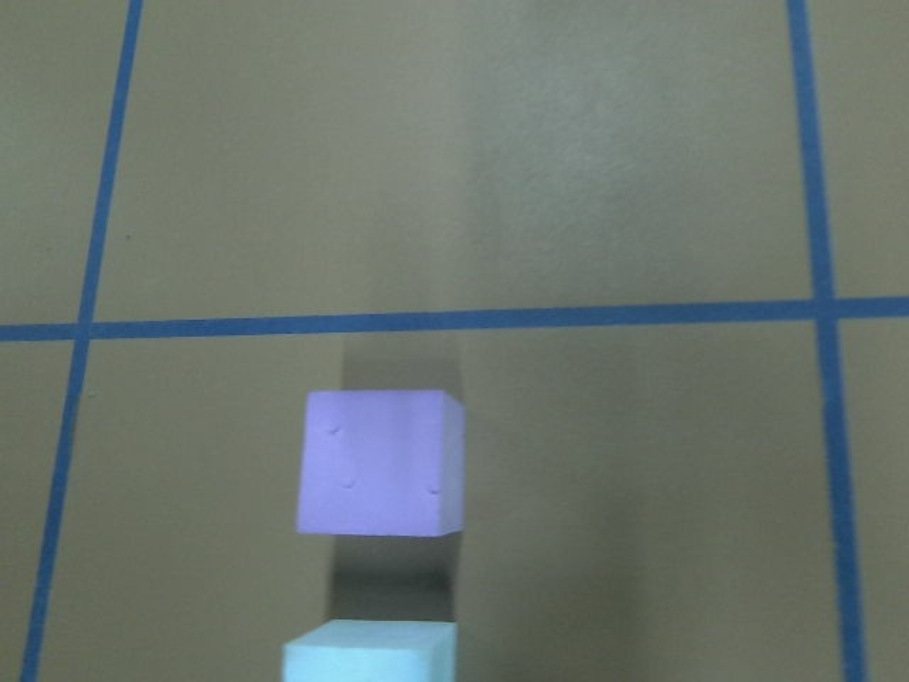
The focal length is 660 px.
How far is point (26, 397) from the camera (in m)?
0.383
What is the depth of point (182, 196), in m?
0.395
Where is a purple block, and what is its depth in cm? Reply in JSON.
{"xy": [384, 451], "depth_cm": 27.8}
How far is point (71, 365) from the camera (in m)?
0.382
